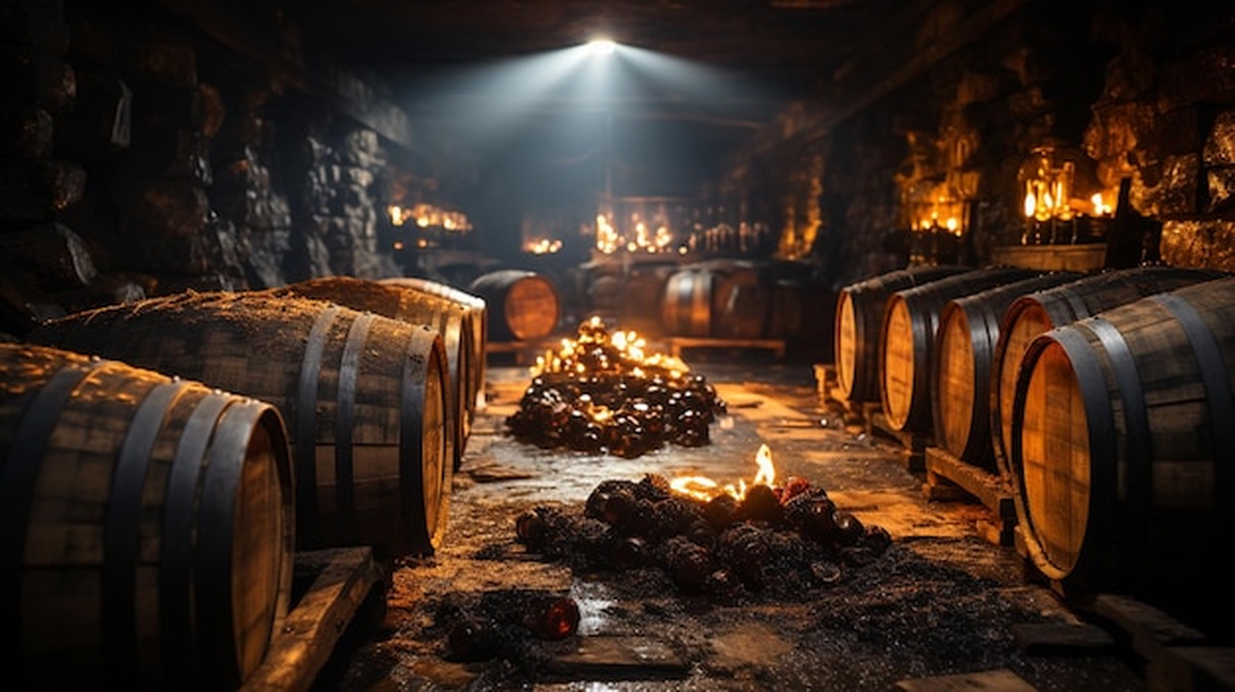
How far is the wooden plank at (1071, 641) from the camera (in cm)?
276.6
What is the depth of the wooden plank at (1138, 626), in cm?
254.5
